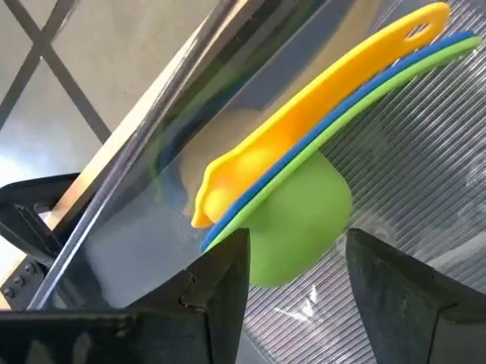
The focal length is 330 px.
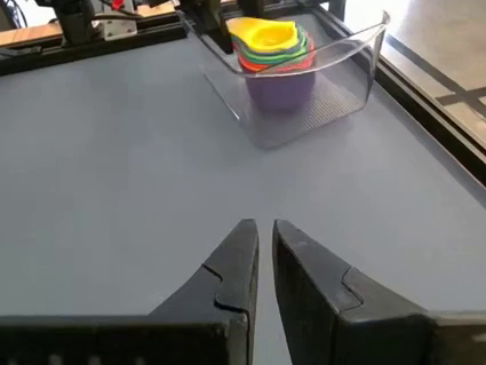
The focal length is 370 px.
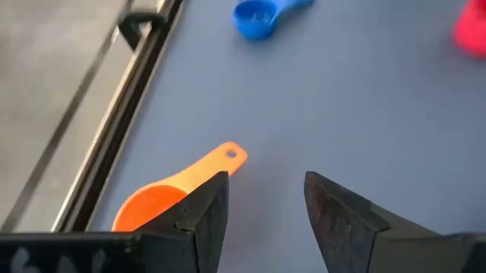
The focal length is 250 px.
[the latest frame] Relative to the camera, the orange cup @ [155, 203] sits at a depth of 21.1 cm.
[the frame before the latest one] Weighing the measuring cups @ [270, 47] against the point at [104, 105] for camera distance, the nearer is the measuring cups @ [270, 47].
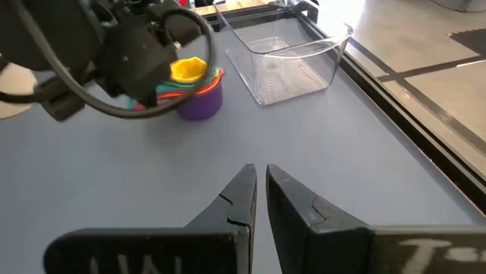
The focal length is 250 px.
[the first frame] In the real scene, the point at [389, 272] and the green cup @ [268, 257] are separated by 5.9 cm, point to point.
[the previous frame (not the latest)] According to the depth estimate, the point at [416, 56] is 27.0 cm from the camera.
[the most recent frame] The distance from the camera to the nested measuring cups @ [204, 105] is 39.1 cm.
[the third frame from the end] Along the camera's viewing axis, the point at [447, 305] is 28.3 cm out.
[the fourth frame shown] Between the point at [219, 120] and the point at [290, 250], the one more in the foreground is the point at [290, 250].
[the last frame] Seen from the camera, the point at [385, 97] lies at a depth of 41.1 cm.
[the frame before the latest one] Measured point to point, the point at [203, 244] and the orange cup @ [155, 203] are 16.0 cm apart.
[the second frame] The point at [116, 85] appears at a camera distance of 54.9 cm.
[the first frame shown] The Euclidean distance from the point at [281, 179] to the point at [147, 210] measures 14.4 cm.
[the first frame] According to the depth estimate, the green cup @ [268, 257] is 12.6 cm from the camera.
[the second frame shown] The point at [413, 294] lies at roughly 29.0 cm from the camera.
